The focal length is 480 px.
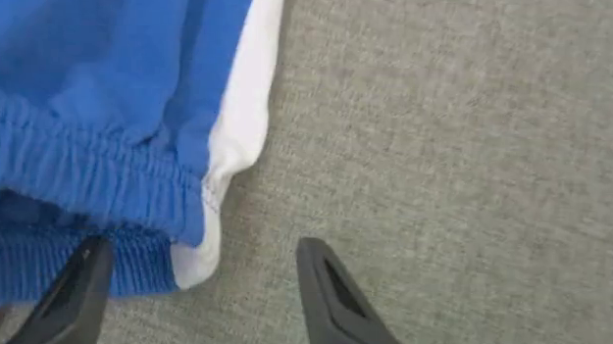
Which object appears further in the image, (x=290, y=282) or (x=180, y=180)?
(x=290, y=282)

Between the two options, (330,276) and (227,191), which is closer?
(330,276)

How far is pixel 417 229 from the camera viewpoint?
13.9 cm

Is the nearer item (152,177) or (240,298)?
(152,177)

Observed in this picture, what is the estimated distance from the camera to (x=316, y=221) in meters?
0.13

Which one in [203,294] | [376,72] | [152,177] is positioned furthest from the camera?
[376,72]

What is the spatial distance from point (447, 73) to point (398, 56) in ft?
0.05

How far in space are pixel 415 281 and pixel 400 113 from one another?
1.84 inches

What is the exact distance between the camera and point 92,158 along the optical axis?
3.29 inches

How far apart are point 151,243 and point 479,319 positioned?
0.287 ft

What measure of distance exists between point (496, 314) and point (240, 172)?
7.7cm

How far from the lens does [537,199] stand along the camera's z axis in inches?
5.81

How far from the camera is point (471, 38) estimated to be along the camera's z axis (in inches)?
6.18

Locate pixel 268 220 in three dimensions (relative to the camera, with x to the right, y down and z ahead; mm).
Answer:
(-10, 13, 131)

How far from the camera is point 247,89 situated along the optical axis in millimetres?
127

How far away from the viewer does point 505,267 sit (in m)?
0.14

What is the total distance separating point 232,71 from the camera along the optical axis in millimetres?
126

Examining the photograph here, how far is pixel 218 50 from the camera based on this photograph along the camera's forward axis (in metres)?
0.13

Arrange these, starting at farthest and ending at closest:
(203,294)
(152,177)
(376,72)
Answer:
(376,72)
(203,294)
(152,177)

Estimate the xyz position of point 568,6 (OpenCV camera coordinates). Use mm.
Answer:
(79, -51, 167)

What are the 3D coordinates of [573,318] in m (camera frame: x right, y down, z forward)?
(0.069, 0.039, 0.142)

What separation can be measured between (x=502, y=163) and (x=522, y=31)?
0.04 metres

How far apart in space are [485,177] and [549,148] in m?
0.02
